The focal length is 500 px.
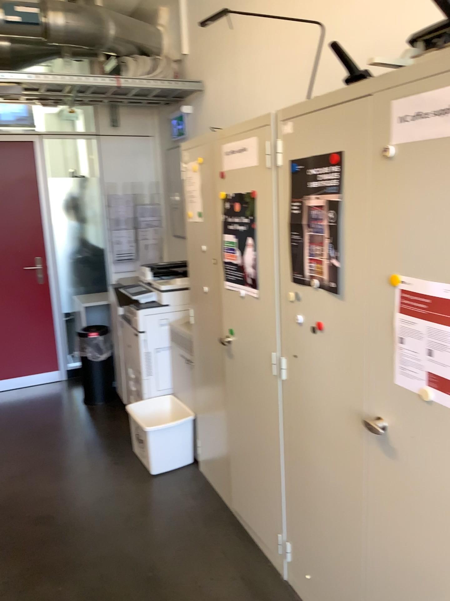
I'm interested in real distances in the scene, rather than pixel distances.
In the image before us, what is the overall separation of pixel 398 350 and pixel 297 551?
3.79 ft

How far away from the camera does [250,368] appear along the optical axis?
7.25 feet

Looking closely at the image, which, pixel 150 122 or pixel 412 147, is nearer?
pixel 412 147

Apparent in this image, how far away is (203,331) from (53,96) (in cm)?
199

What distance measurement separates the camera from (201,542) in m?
2.36

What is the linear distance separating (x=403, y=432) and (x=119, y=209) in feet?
12.0

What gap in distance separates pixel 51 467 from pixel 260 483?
149cm

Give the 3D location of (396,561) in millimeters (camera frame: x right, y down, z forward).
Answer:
(498, 773, 1449)

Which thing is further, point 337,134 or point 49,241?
point 49,241

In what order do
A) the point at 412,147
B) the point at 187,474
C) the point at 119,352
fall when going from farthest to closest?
1. the point at 119,352
2. the point at 187,474
3. the point at 412,147

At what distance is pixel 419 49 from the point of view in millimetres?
1315

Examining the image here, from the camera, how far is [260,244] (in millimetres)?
2012

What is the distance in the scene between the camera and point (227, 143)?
2.17 m

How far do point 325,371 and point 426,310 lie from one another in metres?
0.53

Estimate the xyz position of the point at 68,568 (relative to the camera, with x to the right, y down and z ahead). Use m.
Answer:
(-0.70, 1.22, 2.23)

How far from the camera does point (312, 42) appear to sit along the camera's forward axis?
94.5 inches

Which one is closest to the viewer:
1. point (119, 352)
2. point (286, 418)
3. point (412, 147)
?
point (412, 147)

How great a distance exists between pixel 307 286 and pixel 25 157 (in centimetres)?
332

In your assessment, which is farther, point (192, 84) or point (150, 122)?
point (150, 122)

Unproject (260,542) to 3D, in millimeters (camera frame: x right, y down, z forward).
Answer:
(167, 1146, 2312)

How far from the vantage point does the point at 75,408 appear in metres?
3.94

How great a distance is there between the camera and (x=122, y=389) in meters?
4.06

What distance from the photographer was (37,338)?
14.7 ft
